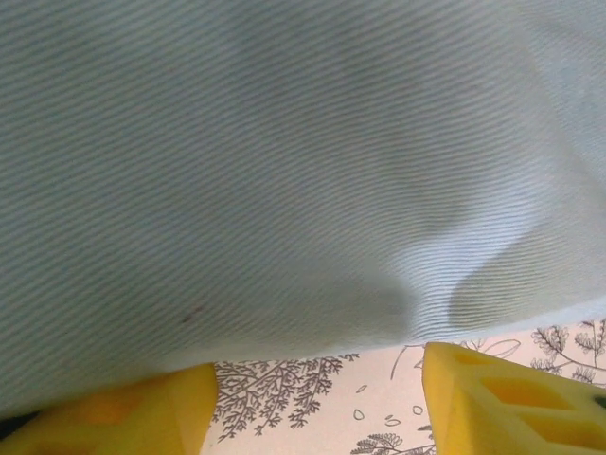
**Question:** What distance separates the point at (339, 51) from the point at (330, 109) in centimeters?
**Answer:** roughly 1.1 cm

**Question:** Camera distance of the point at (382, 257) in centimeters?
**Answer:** roughly 8.7 cm

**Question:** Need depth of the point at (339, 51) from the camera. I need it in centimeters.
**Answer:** roughly 7.1 cm

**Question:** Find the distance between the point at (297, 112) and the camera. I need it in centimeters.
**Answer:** roughly 7.4 cm

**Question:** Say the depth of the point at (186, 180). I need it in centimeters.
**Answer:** roughly 7.0 cm

